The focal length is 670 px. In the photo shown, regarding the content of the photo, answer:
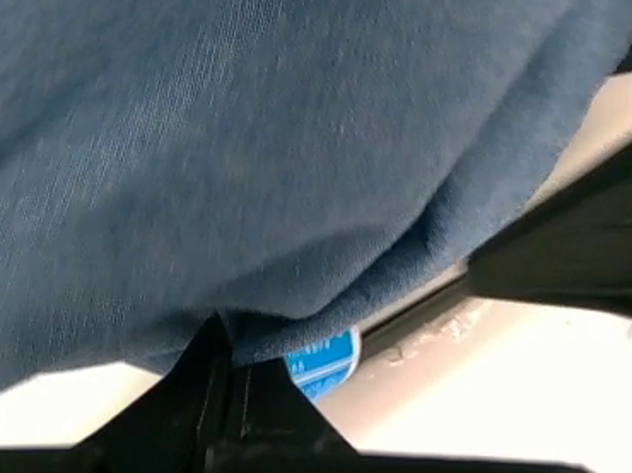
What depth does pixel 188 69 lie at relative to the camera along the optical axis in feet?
0.316

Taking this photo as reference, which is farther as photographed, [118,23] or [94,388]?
[94,388]

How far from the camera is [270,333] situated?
12.8 centimetres

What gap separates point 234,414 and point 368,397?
0.211 meters

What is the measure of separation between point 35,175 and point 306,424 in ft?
0.182

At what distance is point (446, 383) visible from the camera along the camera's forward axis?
0.309m

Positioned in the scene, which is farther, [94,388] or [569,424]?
[569,424]

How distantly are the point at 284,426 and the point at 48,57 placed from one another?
6.1cm

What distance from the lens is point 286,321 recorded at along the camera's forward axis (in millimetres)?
130

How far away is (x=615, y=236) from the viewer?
0.137 m

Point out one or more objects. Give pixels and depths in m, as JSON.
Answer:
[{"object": "limp blue cloth pillowcase", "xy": [144, 72], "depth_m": 0.096}]

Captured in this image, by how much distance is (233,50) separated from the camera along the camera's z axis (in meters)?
0.096

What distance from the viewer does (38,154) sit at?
0.099 m

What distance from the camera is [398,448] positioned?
12.06 inches

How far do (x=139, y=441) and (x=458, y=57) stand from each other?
7.3cm

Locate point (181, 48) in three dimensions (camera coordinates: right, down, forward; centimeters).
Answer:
(-1.9, -2.7, 9.5)

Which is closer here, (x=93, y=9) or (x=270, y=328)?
(x=93, y=9)

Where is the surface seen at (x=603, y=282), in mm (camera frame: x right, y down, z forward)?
(61, 10, 148)
